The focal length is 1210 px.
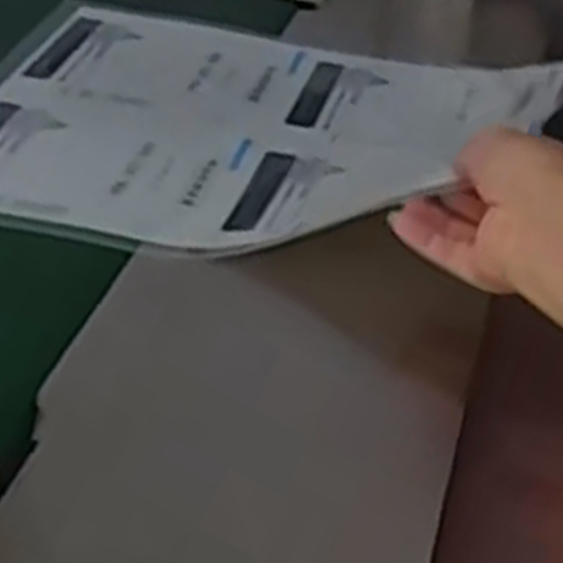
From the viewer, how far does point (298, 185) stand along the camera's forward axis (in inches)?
28.51

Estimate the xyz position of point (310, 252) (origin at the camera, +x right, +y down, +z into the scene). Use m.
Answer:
(0.016, -0.016, 0.668)

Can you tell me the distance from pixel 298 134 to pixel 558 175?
0.307 meters

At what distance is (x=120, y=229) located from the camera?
68.3cm

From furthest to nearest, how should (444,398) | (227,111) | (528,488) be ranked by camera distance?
(528,488)
(227,111)
(444,398)

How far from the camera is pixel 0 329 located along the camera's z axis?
1.502 meters

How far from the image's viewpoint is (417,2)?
39.41 inches

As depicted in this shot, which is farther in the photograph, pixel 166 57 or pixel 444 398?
pixel 166 57

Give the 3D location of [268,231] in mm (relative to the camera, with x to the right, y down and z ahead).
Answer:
(-7, -28, 674)

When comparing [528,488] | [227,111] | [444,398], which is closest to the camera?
[444,398]

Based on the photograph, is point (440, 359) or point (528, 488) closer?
point (440, 359)

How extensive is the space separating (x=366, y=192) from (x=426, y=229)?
0.115m

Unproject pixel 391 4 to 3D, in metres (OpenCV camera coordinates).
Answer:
(0.092, -0.233, 1.006)

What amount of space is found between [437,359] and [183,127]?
0.767ft

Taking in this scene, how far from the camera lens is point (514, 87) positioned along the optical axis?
2.782ft

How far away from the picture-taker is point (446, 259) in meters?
0.601

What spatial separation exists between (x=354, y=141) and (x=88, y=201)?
17.8 cm

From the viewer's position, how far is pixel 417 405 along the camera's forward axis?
26.23 inches

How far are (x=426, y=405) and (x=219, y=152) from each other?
0.705ft

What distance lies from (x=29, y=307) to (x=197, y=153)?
79.0cm

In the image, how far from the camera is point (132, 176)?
0.737 meters

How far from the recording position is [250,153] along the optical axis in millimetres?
764
